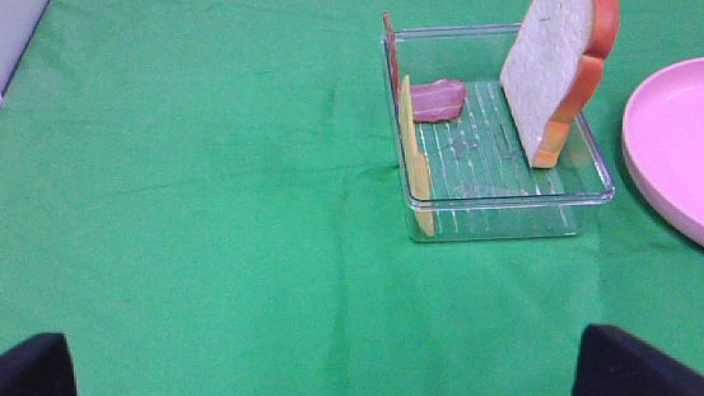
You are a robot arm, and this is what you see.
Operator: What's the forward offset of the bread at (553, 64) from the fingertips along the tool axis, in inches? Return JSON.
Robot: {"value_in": 13.7}
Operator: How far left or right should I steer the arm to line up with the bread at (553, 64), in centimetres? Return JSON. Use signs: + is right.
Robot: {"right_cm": 16.7}
